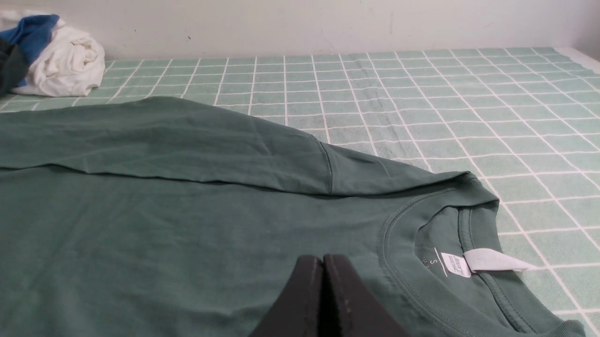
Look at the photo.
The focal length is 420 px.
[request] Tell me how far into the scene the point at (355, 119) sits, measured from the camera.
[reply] 537 mm.
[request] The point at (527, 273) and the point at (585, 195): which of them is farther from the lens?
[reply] The point at (585, 195).
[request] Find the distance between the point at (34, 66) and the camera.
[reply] 622 mm.
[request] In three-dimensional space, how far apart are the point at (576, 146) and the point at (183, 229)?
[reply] 423 mm.
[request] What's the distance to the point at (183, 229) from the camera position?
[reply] 362 mm.
